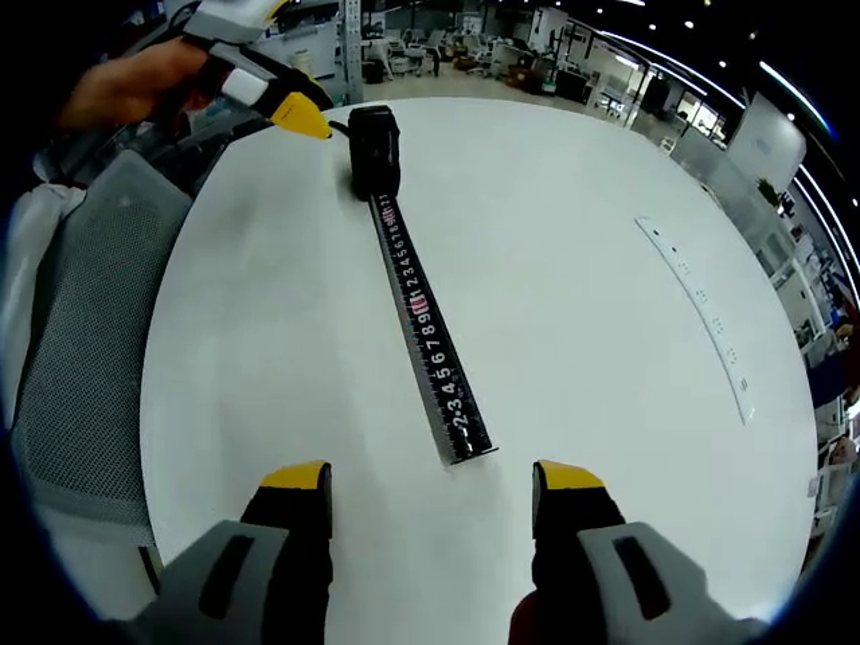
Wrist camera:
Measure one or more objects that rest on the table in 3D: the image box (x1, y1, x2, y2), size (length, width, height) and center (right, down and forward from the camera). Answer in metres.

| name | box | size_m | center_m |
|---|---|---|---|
| black tape measure | [348, 106, 494, 464] | [0.279, 0.042, 0.078] | [-0.018, -0.058, 0.179] |

